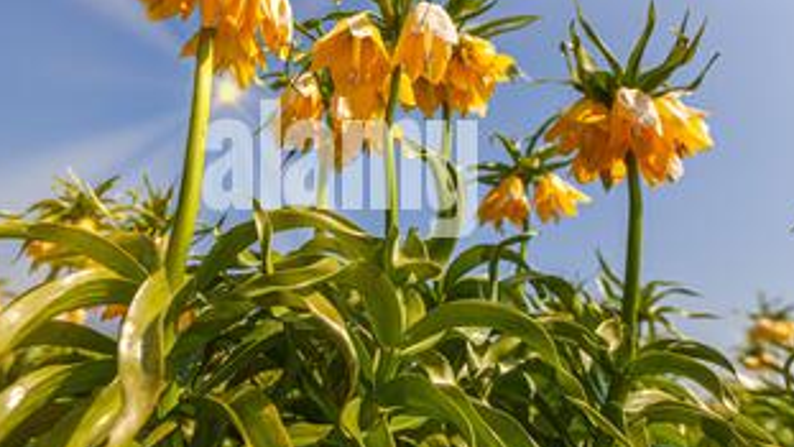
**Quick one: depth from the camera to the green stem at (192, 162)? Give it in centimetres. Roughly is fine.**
64

